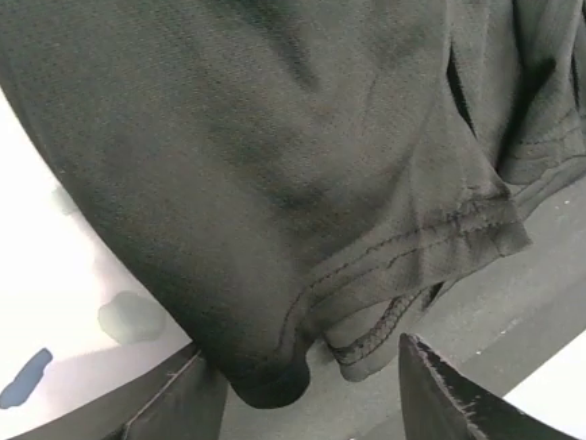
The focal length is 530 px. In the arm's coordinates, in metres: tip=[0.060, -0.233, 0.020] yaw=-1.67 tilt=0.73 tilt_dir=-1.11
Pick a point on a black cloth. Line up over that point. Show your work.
Black cloth: pixel (307, 124)
Where the gripper would land: (299, 333)
Error right in the image: about 0.006 m
Error up in the image: about 0.059 m
Image right, in the arm's axes = (cos(yaw), sin(yaw)) = (cos(-1.67), sin(-1.67)) = (-0.099, -0.995)
Image up, in the arm's axes = (-sin(yaw), cos(yaw)) = (0.995, -0.099)
Move = error right * image right + error up * image up = 0.006 * (-0.099, -0.995) + 0.059 * (0.995, -0.099) = (0.058, -0.012) m
Target = tip + move = (0.060, -0.233) + (0.058, -0.012) = (0.118, -0.245) m
Distance to move = sqrt(0.058^2 + (-0.012)^2) = 0.059 m
Already lined up (within 0.02 m)? 0.059 >= 0.02, so no
